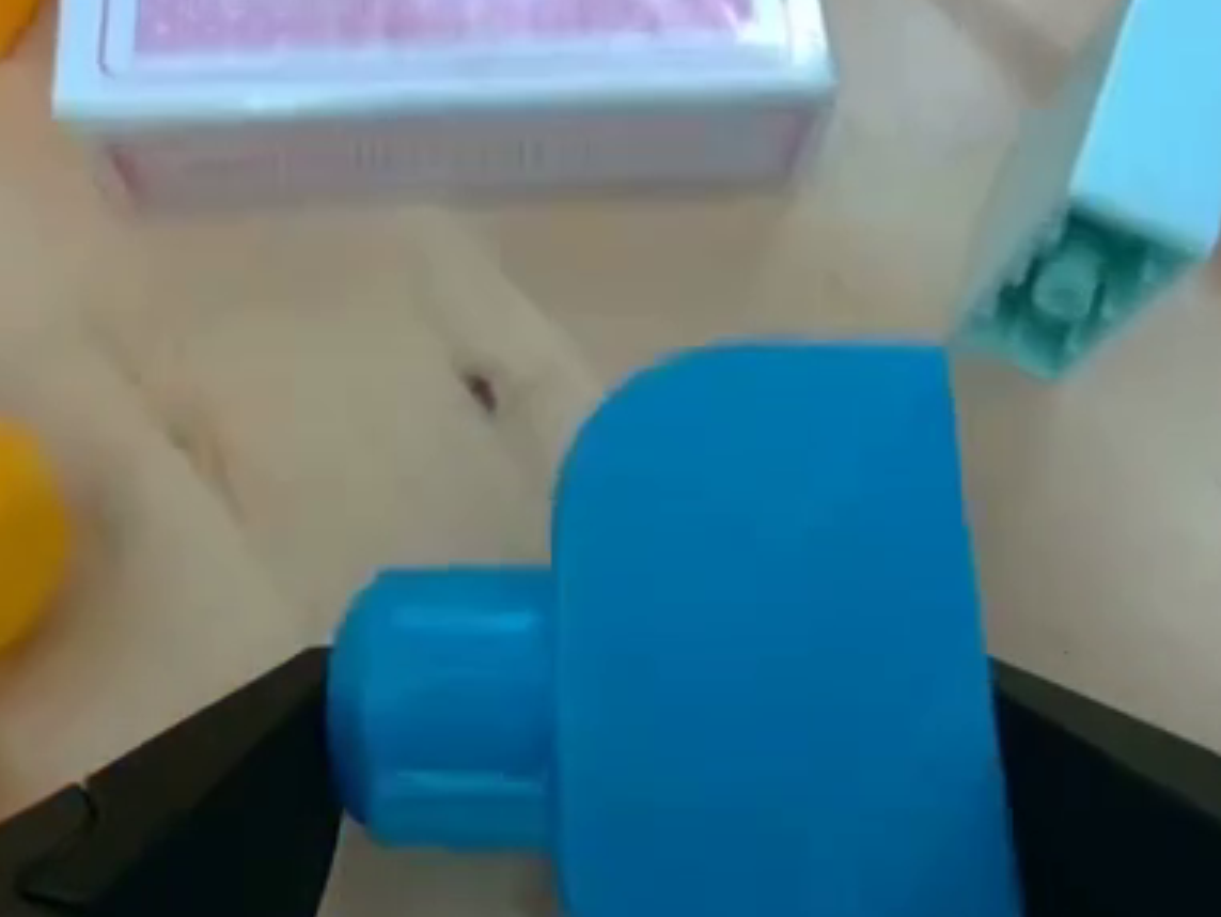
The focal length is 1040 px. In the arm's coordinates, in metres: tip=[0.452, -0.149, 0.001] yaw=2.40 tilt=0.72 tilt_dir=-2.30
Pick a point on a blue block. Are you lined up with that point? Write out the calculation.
Blue block: at (780, 706)
Going straight down, the gripper lands at: (653, 703)
Offset right in the picture: about 0.008 m
Offset up in the picture: about -0.005 m
Picture right, in the arm's axes = (cos(yaw), sin(yaw)) = (cos(2.40), sin(2.40)) = (-0.737, 0.675)
Picture up, in the arm's axes = (-sin(yaw), cos(yaw)) = (-0.675, -0.737)
Move = offset right * picture right + offset up * picture up = 0.008 * (-0.737, 0.675) + (-0.005) * (-0.675, -0.737) = (-0.003, 0.009) m
New position = tip + move = (0.452, -0.149) + (-0.003, 0.009) = (0.449, -0.140) m
Length of the move = sqrt((-0.003)^2 + 0.009^2) = 0.009 m
Lined up (within 0.02 m)? 0.009 < 0.02, so yes
